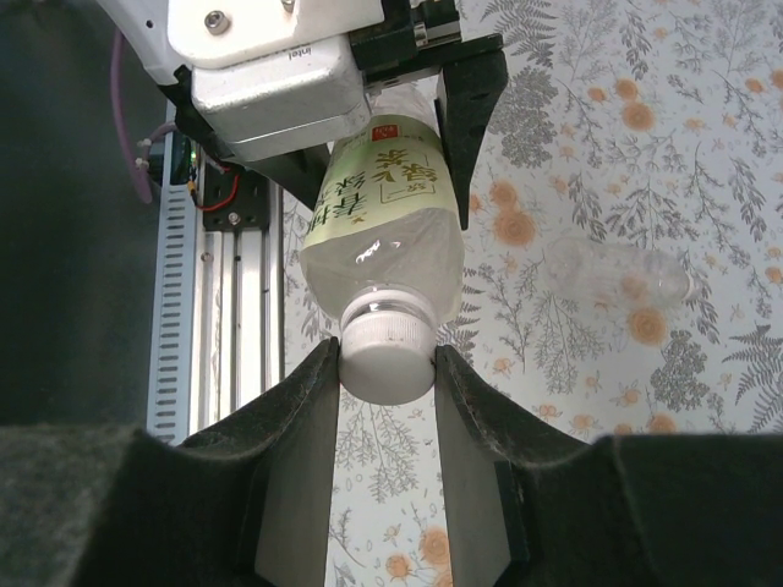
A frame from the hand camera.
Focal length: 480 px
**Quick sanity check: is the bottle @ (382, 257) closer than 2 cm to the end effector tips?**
no

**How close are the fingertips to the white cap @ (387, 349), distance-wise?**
Approximately 0.011 m.

